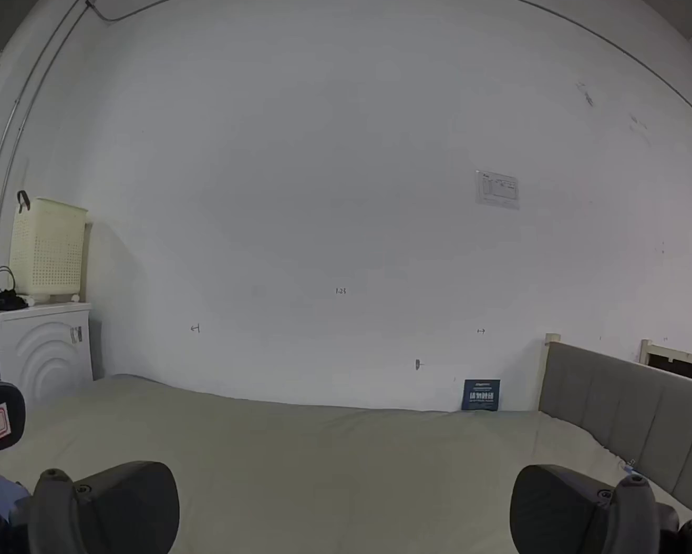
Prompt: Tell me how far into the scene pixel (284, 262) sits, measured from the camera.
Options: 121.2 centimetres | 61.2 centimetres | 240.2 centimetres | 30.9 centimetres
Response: 121.2 centimetres

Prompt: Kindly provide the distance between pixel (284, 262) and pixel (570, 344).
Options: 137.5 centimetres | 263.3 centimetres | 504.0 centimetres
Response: 137.5 centimetres

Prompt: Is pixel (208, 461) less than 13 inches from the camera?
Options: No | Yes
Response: No

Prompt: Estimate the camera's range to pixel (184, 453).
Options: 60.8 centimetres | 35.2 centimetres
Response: 60.8 centimetres

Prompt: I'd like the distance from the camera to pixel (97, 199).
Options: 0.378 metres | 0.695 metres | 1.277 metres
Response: 1.277 metres

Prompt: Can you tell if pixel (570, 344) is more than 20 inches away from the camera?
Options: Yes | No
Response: Yes

